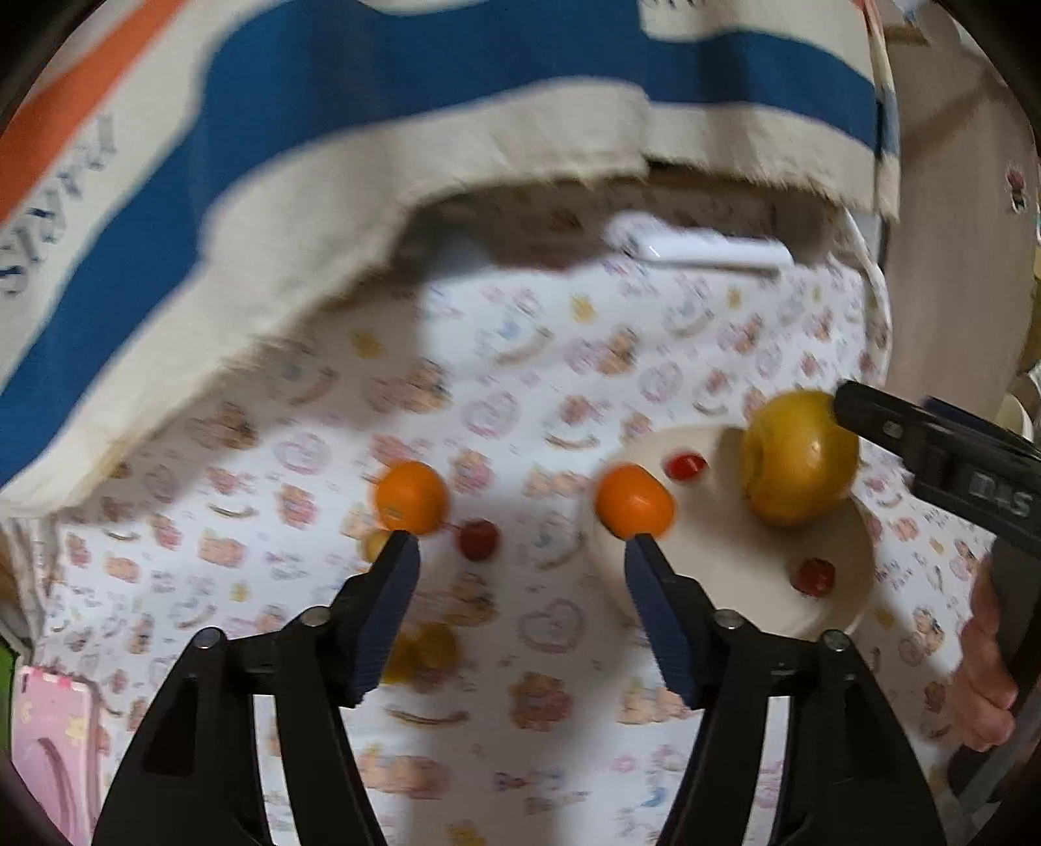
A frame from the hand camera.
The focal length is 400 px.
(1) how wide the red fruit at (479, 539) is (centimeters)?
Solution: Maybe 2.6 cm.
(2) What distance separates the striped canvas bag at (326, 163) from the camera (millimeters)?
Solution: It's 91 mm away.
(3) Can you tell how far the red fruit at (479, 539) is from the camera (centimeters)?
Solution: The camera is 22.8 cm from the red fruit at (479, 539).
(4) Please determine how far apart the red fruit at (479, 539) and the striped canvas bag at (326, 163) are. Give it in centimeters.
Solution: Roughly 20.3 cm in a straight line.
